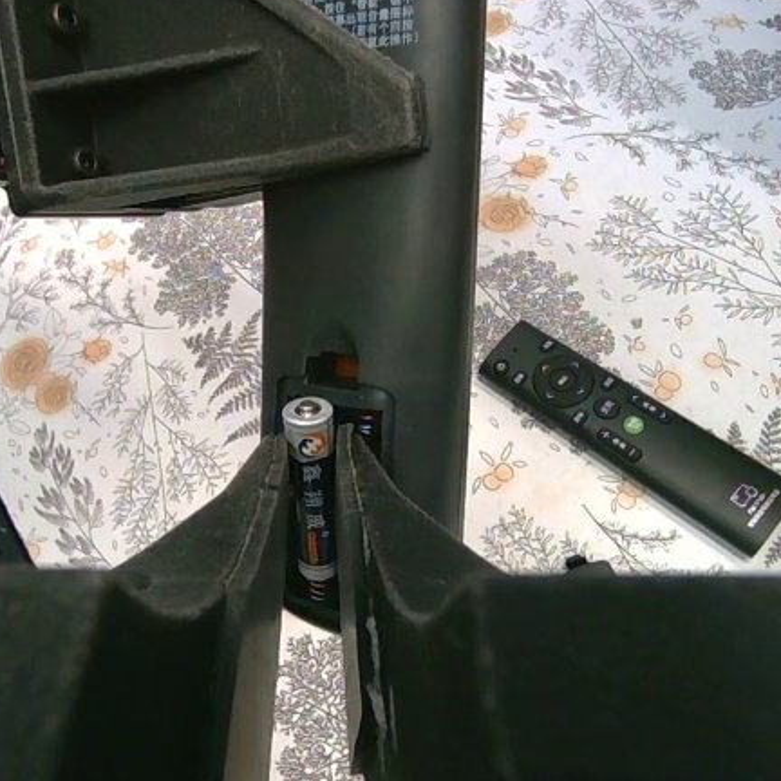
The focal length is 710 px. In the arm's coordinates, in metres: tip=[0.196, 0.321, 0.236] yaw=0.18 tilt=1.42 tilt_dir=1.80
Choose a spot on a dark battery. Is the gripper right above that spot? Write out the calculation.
Dark battery: at (311, 494)
Spot straight below the gripper: (312, 451)
Gap right in the image ≈ 0.001 m
Gap up in the image ≈ -0.011 m
Image right, in the arm's axes = (cos(yaw), sin(yaw)) = (cos(0.18), sin(0.18)) = (0.984, 0.179)
Image up, in the arm's axes = (-sin(yaw), cos(yaw)) = (-0.179, 0.984)
Move = gap right × image right + gap up × image up = 0.001 × (0.984, 0.179) + (-0.011) × (-0.179, 0.984) = (0.003, -0.011) m
New position = tip + move = (0.196, 0.321) + (0.003, -0.011) = (0.199, 0.310) m
Length of the move = √(0.003² + (-0.011)²) = 0.011 m
Lined up (within 0.02 m)? 0.011 < 0.02, so yes
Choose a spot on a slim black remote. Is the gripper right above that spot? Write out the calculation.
Slim black remote: at (639, 432)
Spot straight below the gripper: (312, 451)
Gap right in the image ≈ 0.098 m
Gap up in the image ≈ 0.083 m
Image right, in the arm's axes = (cos(yaw), sin(yaw)) = (cos(0.18), sin(0.18)) = (0.984, 0.179)
Image up, in the arm's axes = (-sin(yaw), cos(yaw)) = (-0.179, 0.984)
Move = gap right × image right + gap up × image up = 0.098 × (0.984, 0.179) + 0.083 × (-0.179, 0.984) = (0.082, 0.099) m
New position = tip + move = (0.196, 0.321) + (0.082, 0.099) = (0.278, 0.420) m
Length of the move = √(0.082² + 0.099²) = 0.129 m
Lined up (within 0.02 m)? 0.129 ≥ 0.02, so no
